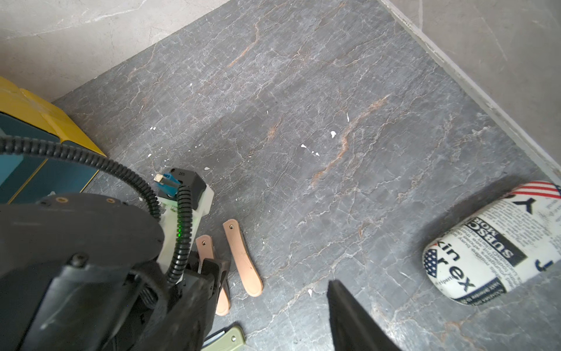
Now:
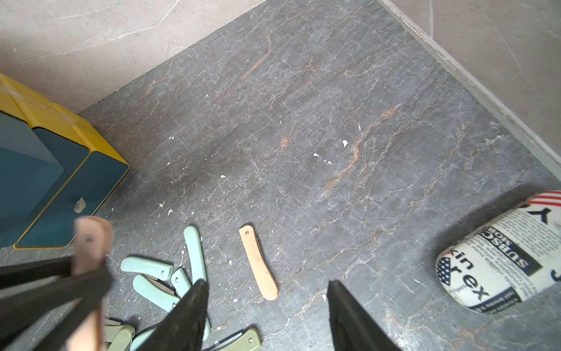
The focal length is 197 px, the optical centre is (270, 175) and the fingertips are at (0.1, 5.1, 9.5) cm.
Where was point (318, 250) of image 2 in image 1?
[304, 244]
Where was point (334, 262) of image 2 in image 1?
[321, 256]
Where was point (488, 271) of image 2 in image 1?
[474, 262]
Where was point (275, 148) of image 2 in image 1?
[262, 139]
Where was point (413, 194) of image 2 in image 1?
[401, 186]
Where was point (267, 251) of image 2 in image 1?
[252, 245]
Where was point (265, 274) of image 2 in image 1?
[249, 269]
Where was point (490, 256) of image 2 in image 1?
[476, 247]
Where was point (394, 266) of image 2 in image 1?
[380, 259]
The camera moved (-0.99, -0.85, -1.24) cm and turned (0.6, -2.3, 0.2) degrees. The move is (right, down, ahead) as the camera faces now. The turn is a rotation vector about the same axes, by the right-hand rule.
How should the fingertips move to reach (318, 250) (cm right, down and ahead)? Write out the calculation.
In image 1: (304, 244)
Lens distortion: small
Without the rotation = (304, 244) rotated by (-0.6, 2.3, -0.2) degrees = (313, 247)
Disparity in x = 313 - 318 = -5 px, too small to triangulate
Depth by eye ≈ 27.2 cm
Right of the camera ≈ 6.7 cm
Down from the camera ≈ 9.6 cm
Offset = (right, down, depth) - fingertips = (6.7, 9.6, 27.2) - (0.1, 5.1, 9.5) = (6.6, 4.5, 17.7) cm
Is that point where the fingertips would close? no
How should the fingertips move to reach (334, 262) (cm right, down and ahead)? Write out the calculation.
In image 1: (321, 256)
Lens distortion: small
Without the rotation = (321, 256) rotated by (-0.6, 2.3, -0.2) degrees = (330, 259)
Disparity in x = 330 - 334 = -4 px, too small to triangulate
Depth by eye ≈ 26.3 cm
Right of the camera ≈ 8.7 cm
Down from the camera ≈ 10.8 cm
Offset = (right, down, depth) - fingertips = (8.7, 10.8, 26.3) - (0.1, 5.1, 9.5) = (8.6, 5.7, 16.8) cm
Is that point where the fingertips would close? no
